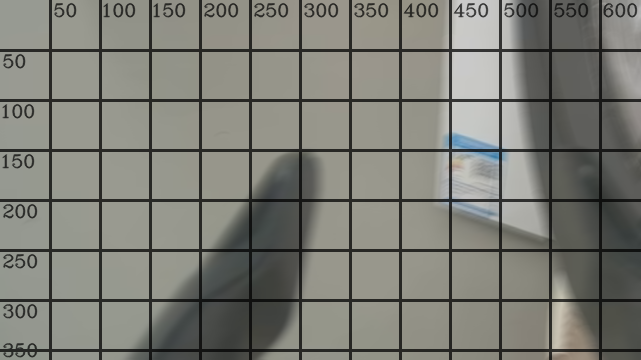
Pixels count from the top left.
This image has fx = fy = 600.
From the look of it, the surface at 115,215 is 790 mm from the camera.
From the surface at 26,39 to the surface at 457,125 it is 862 mm.
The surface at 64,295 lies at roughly 709 mm from the camera.
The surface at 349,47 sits 1009 mm from the camera.
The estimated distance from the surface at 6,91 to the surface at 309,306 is 654 mm.
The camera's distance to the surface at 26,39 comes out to 1132 mm.
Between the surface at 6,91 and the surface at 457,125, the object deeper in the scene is the surface at 6,91.
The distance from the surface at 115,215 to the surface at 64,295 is 115 mm.
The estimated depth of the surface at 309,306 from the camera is 659 mm.
